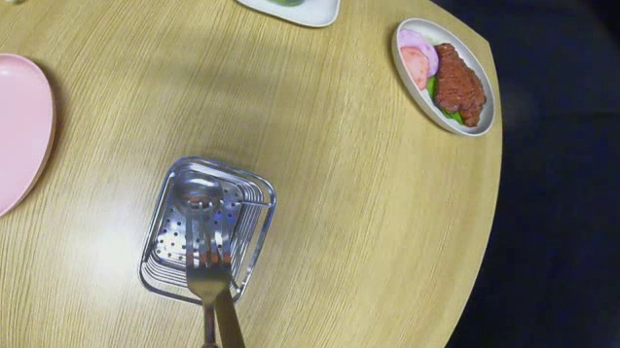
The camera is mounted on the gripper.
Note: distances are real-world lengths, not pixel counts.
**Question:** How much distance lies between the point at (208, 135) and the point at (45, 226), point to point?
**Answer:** 19.2 cm.

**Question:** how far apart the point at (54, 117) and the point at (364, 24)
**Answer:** 39.7 cm.

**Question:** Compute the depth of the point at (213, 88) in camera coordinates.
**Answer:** 30.5 cm.

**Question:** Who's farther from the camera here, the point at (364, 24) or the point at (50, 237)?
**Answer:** The point at (364, 24).

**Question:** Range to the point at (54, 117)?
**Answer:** 22.7 cm.

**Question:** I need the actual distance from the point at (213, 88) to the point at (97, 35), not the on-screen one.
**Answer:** 15.3 cm.

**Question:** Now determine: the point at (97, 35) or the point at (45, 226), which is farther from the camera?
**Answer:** The point at (97, 35).

